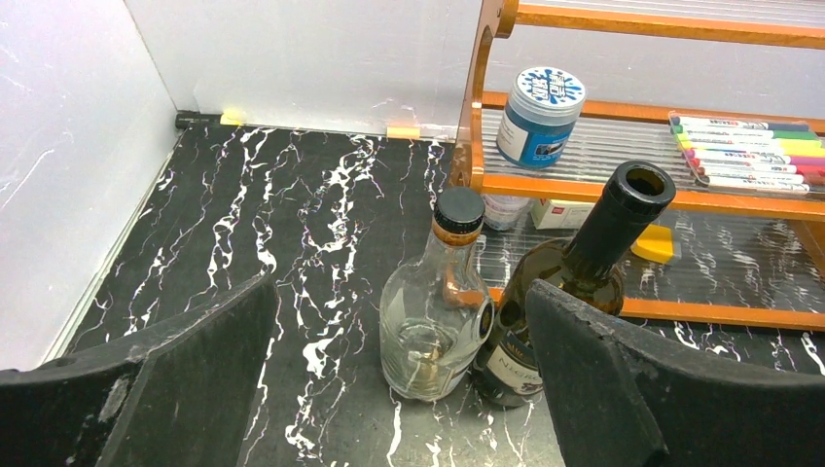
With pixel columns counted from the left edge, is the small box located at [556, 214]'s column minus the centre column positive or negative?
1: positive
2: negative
1
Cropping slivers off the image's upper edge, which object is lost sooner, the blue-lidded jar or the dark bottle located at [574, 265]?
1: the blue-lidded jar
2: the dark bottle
1
